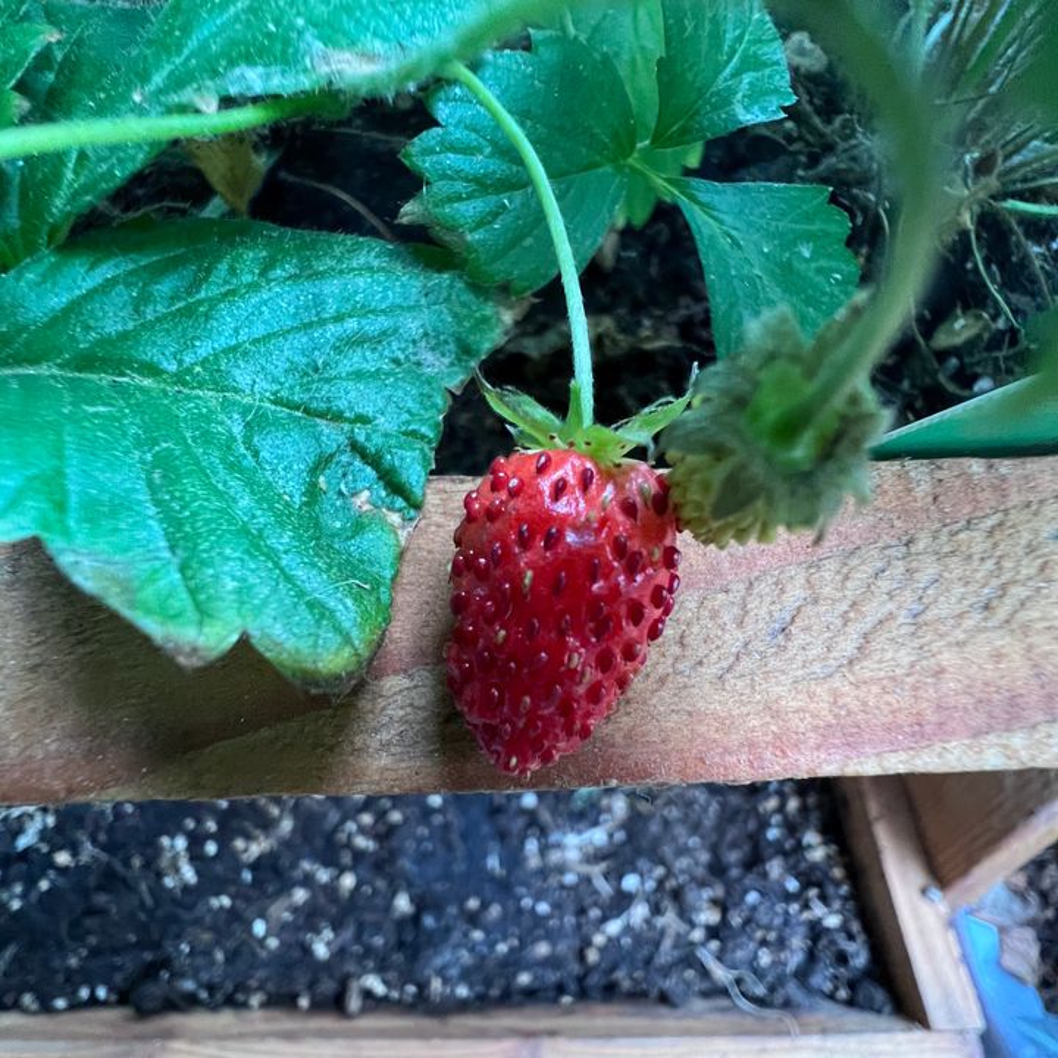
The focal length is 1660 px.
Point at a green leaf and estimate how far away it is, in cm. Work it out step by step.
Position in the image: (498, 177)
Opposite edges: (466, 265), (598, 53)
Size in pixels = sqrt((598 - 466)**2 + (265 - 53)**2) = 250 px
True size ~ 2.3 cm
Depth = focal length * true size / size in pixels = 1660 * 2.3 / 250 = 15.3 cm
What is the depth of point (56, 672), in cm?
13.4
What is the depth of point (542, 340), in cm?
18.6
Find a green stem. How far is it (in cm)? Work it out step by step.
Position in the image: (554, 232)
Opposite edges: (457, 62), (592, 418)
Size in pixels = sqrt((592 - 457)**2 + (418 - 62)**2) = 381 px
True size ~ 3.2 cm
Depth = focal length * true size / size in pixels = 1660 * 3.2 / 381 = 13.9 cm
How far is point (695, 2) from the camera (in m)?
0.15
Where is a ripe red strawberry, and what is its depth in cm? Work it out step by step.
Position in the image: (556, 600)
Opposite edges: (506, 770), (594, 462)
Size in pixels = sqrt((594 - 506)**2 + (770 - 462)**2) = 320 px
True size ~ 2.5 cm
Depth = focal length * true size / size in pixels = 1660 * 2.5 / 320 = 13.0 cm
